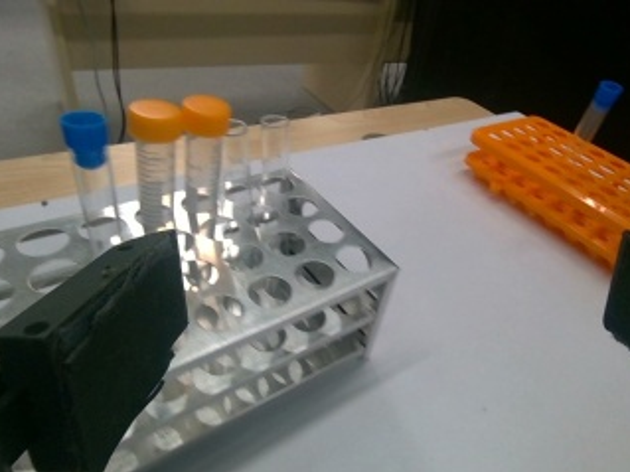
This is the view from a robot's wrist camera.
Can you measure the point at column 467, row 119 to the metal rack @ column 267, row 287?
a: 889 millimeters b: 524 millimeters

b

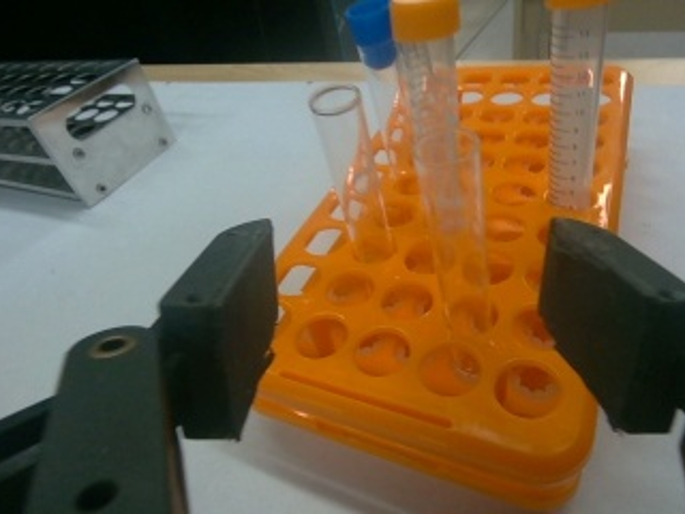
Can you measure the point at column 356, row 195 to the orange rack @ column 521, row 422?
a: 52 millimeters b: 85 millimeters

b

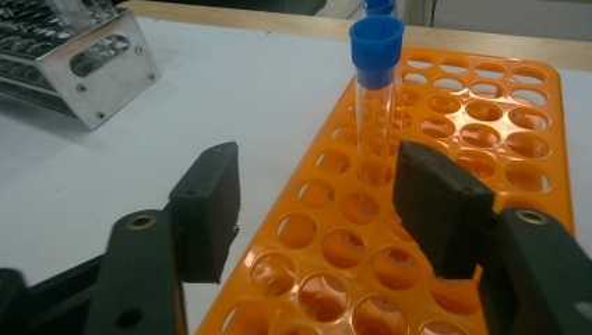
Can you measure the point at column 106, row 43 to the orange rack @ column 429, row 304?
a: 331 millimeters b: 523 millimeters

a

